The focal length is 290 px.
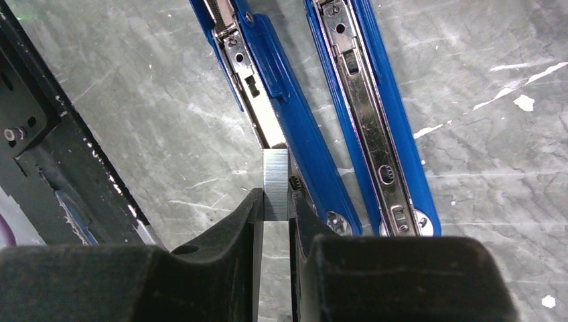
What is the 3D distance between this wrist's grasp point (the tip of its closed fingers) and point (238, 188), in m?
0.058

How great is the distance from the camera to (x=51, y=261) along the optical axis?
0.032 meters

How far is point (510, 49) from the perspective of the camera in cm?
13.5

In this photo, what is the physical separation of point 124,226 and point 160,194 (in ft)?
0.175

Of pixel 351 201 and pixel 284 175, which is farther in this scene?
pixel 351 201

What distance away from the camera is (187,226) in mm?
223

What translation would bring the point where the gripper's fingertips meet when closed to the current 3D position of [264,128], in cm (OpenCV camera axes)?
(-0.7, -3.5, 0.2)

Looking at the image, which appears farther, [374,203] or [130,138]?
[130,138]

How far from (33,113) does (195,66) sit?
0.483 feet

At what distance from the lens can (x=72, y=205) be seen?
0.822 feet

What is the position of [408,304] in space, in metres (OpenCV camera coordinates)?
(0.012, 0.015, 0.029)

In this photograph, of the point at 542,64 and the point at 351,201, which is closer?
the point at 542,64

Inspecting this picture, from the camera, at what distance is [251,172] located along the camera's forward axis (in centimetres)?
19.4

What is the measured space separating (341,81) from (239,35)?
0.057 meters

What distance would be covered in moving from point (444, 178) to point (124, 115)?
0.217 metres

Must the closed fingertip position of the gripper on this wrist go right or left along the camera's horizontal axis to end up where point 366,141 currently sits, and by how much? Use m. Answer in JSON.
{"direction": "right", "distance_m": 0.043}

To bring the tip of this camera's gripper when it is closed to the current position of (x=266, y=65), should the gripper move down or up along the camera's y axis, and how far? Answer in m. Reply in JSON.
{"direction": "up", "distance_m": 0.067}

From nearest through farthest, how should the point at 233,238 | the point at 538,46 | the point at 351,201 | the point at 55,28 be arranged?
the point at 233,238
the point at 538,46
the point at 351,201
the point at 55,28

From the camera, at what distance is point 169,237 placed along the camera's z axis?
0.231 meters

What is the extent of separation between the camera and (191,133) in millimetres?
199

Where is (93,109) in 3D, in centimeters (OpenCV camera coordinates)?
(-14.9, -3.9, 22.0)

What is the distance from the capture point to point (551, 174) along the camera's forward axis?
0.144 m

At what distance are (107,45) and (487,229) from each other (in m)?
0.268

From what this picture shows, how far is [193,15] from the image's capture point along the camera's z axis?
6.95 inches

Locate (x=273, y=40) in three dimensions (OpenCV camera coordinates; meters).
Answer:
(-0.008, -0.064, 0.155)

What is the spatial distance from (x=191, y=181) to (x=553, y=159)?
8.37 inches

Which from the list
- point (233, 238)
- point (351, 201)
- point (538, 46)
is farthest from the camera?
point (351, 201)
